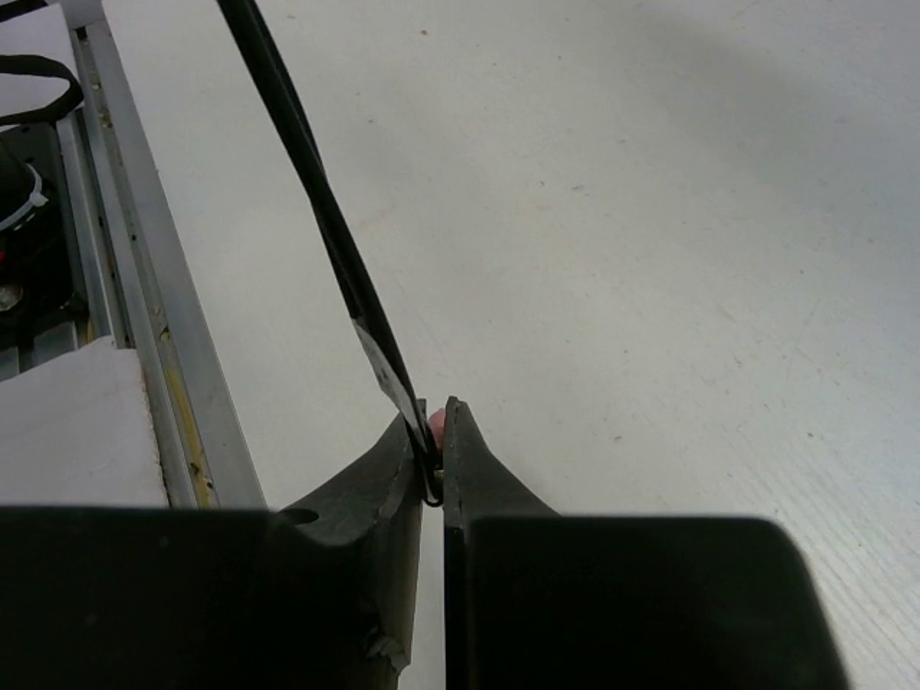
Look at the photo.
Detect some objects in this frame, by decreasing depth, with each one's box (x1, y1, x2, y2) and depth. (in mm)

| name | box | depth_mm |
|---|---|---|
| black strap | [0, 55, 83, 126] | 312 |
| white board | [106, 0, 920, 689] | 269 |
| white board | [0, 338, 168, 507] | 257 |

